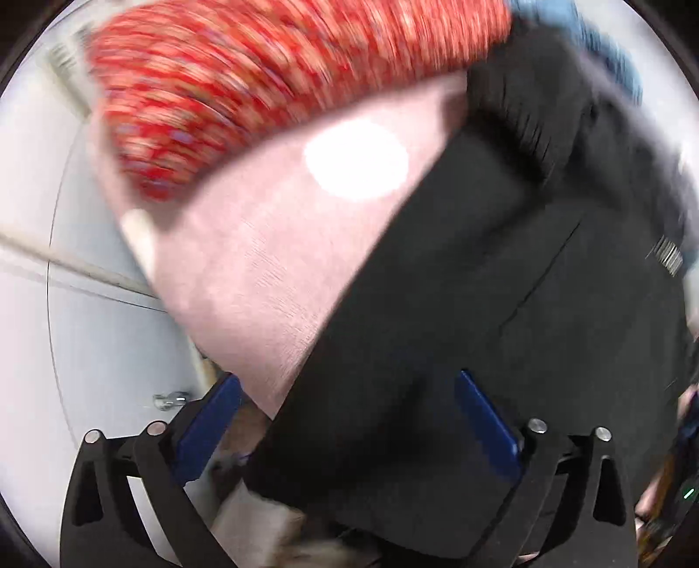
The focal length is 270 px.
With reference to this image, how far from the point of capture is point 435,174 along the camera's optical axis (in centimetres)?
19.7

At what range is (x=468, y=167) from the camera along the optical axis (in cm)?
19.7

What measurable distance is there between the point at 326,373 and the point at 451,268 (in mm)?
114

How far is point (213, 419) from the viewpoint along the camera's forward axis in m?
0.083

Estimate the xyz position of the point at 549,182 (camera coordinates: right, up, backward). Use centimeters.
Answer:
(20.5, 10.9, -19.7)

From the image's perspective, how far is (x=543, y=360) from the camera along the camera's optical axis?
0.544ft

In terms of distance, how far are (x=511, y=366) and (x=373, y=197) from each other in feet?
0.538

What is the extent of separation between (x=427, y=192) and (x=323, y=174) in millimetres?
82

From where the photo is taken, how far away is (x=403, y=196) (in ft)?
0.640

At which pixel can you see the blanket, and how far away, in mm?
(271, 262), 187 mm

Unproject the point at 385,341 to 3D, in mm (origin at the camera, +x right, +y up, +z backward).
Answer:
(26, -34, -178)

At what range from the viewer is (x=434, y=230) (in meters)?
0.188

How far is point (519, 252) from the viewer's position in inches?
7.19

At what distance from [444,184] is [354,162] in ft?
0.241

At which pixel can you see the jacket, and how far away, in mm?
(481, 350), 170 mm

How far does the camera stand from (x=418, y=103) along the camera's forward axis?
213 millimetres
